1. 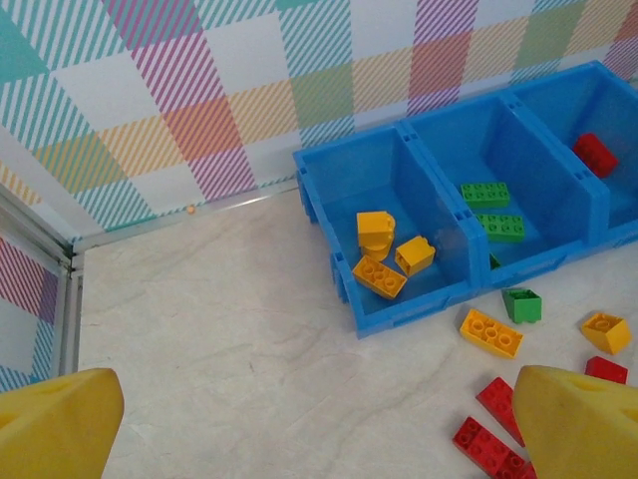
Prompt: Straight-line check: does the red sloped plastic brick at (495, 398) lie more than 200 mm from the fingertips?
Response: yes

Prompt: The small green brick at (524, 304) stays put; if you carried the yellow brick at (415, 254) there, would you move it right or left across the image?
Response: right

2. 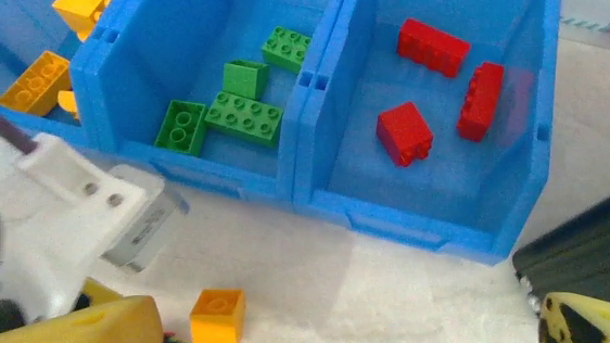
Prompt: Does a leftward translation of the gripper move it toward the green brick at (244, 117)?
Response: yes

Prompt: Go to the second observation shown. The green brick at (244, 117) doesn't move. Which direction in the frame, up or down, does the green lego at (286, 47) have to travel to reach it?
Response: down

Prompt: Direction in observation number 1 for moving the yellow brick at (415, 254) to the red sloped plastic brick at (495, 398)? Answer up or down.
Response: down

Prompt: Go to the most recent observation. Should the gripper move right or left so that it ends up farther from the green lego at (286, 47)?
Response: right

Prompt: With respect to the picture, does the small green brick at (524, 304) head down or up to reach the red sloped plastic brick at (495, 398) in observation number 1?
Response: down

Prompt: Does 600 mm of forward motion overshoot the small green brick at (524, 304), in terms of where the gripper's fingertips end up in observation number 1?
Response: yes

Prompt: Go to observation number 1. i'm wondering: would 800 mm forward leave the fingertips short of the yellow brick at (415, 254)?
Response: no

